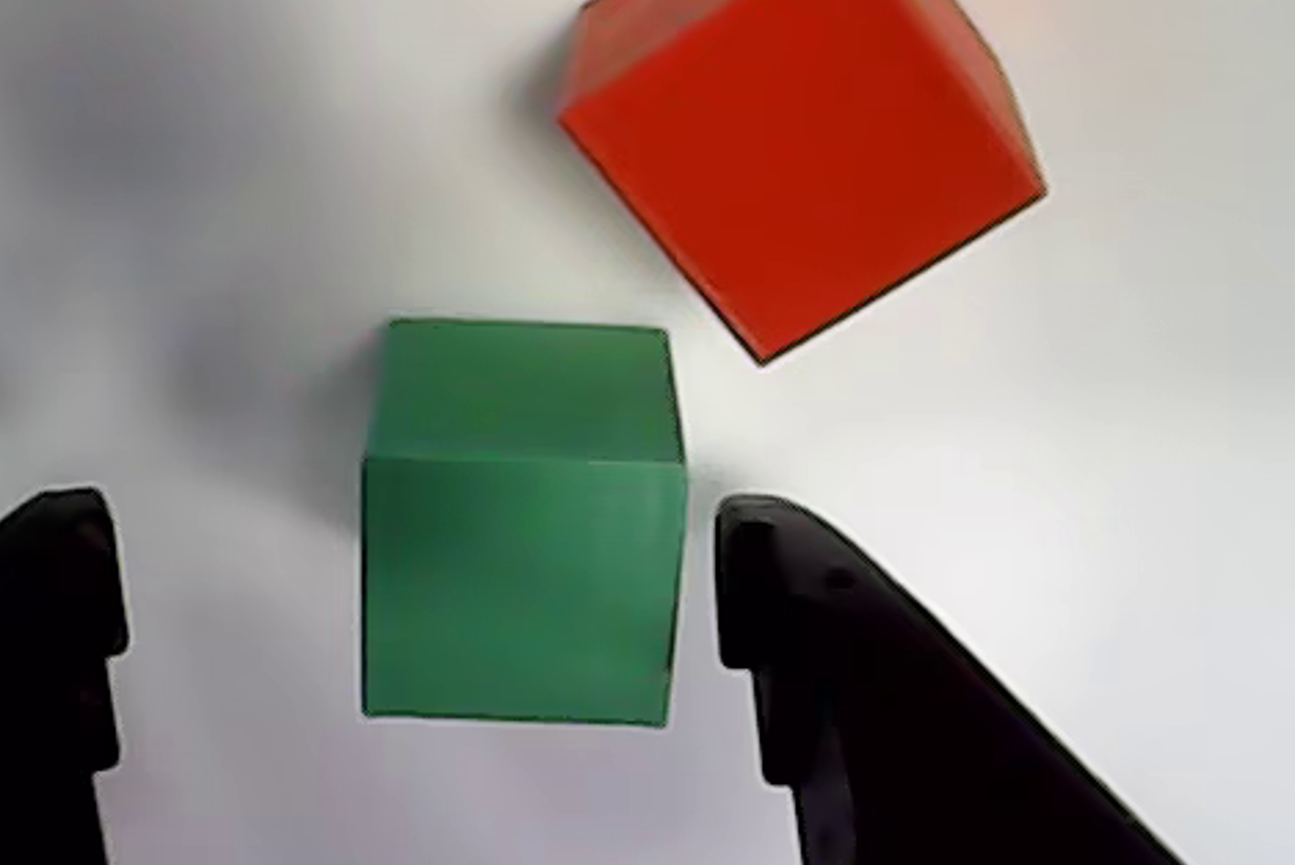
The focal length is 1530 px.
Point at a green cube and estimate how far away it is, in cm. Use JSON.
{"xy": [526, 473], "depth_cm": 9.2}
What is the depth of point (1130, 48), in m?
0.094
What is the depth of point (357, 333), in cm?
10.6
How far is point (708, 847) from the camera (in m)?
0.124
